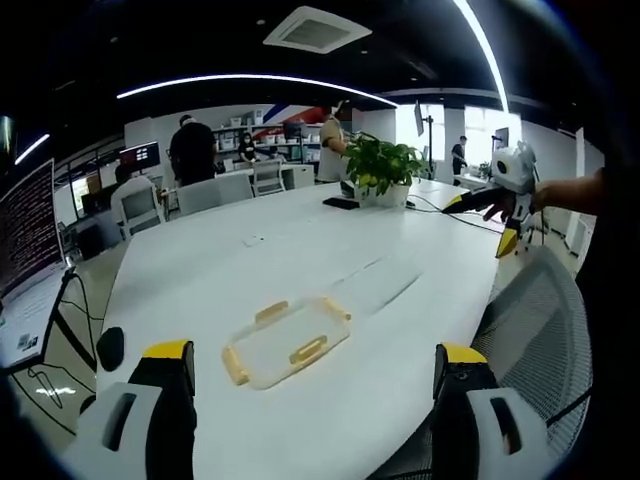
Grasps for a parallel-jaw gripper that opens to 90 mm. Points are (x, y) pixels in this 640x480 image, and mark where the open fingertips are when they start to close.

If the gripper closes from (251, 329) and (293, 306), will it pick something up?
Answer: Yes

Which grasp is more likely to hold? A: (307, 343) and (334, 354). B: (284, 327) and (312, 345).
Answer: A

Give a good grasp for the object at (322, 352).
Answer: [[281, 368], [334, 341]]

